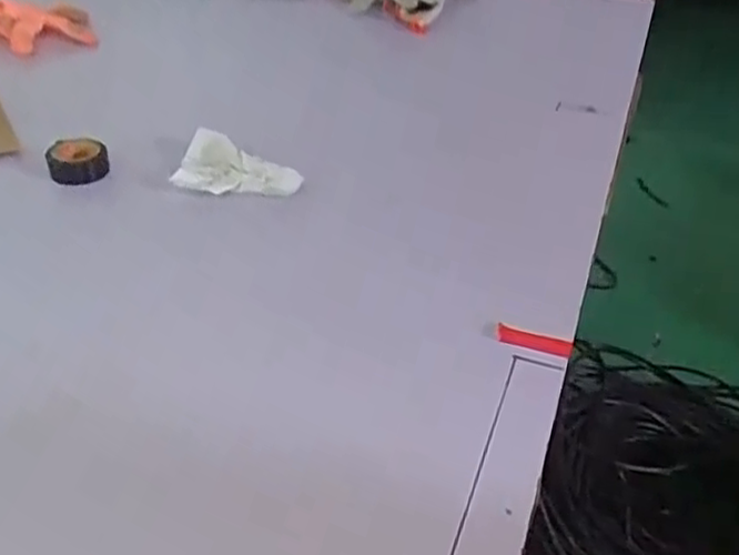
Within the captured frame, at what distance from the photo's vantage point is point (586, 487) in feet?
3.811

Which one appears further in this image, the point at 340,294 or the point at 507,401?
the point at 340,294

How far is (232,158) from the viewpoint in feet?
2.000

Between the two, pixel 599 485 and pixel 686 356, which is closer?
pixel 599 485

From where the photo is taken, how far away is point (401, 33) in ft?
3.171

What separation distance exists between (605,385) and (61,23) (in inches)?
39.12

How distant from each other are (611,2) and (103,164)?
78.1 centimetres

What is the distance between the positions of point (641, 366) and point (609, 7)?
0.638 meters

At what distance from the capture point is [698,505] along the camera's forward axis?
114.6cm

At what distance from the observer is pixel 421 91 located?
1154mm

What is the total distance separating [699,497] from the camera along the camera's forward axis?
1.145 meters

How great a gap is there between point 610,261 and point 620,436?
61.7 centimetres

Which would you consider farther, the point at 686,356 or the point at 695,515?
the point at 686,356

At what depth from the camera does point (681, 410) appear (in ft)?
4.158

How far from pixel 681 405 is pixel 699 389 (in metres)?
0.085

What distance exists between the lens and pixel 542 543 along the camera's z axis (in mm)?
1004

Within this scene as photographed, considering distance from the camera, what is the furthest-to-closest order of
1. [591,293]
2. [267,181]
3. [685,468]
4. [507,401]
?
[591,293], [685,468], [267,181], [507,401]

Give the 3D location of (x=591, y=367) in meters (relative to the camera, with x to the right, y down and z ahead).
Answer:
(0.389, 0.158, 1.317)

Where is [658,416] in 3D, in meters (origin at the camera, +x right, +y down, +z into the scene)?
(0.480, 0.231, 1.252)

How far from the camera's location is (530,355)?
447 millimetres

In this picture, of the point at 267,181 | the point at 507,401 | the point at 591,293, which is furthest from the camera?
the point at 591,293

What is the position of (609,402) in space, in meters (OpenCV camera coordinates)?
(0.401, 0.208, 1.258)

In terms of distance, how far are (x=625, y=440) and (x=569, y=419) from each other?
0.303 ft
